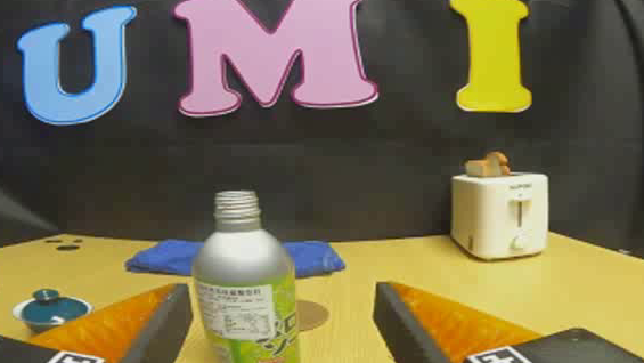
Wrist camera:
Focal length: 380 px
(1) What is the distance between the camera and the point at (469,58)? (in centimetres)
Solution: approximately 66.0 cm
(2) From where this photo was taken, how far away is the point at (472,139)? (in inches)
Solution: approximately 27.3 in
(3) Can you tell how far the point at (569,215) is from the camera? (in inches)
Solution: approximately 28.5 in
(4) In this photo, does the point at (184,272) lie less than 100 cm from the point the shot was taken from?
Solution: yes
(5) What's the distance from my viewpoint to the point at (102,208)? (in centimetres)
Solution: approximately 71.5 cm
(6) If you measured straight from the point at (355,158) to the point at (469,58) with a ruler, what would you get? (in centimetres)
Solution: approximately 31.9 cm
